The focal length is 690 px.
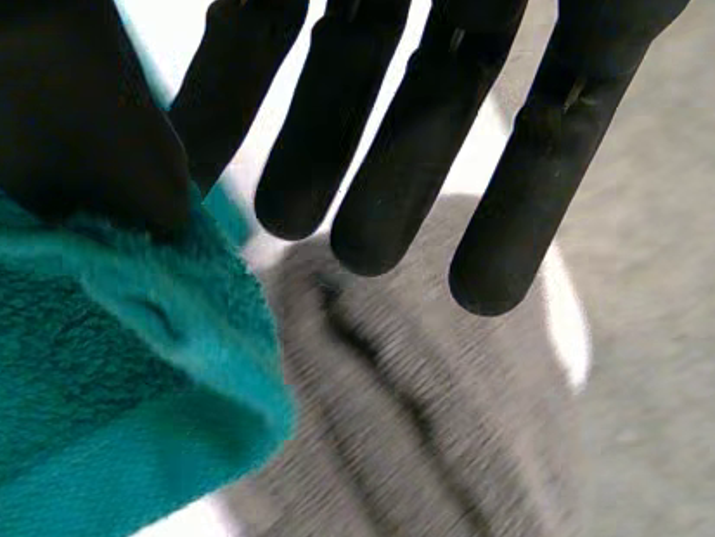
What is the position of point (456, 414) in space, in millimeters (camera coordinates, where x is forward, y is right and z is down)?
(204, 29, 43)

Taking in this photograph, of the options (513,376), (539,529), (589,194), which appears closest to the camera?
(539,529)

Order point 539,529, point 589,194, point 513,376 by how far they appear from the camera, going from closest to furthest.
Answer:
point 539,529 → point 513,376 → point 589,194

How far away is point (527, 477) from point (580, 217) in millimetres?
422

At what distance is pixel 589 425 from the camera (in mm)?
665

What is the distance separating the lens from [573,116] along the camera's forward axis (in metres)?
0.123

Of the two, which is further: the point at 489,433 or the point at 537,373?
the point at 537,373

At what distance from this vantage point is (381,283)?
21.0 cm

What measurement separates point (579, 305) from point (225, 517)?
0.480 metres

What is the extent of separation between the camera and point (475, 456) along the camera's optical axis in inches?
7.99

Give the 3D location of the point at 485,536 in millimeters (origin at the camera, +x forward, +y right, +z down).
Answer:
(201, 37, 78)

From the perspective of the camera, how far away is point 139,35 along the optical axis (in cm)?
23.8

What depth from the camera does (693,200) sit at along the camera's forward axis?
21.94 inches

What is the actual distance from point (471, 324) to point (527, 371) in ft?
0.173

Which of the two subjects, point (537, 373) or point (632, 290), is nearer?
point (537, 373)

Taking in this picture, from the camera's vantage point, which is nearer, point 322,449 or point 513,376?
point 322,449

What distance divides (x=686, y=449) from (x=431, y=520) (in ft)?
1.700

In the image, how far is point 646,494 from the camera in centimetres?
67.1

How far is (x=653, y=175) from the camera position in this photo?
1.842ft

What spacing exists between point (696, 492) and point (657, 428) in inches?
2.88

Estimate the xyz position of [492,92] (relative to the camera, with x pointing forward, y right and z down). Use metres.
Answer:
(0.580, 0.109, -0.143)

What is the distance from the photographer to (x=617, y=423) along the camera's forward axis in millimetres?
655

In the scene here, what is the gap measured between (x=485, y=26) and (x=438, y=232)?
0.452 feet
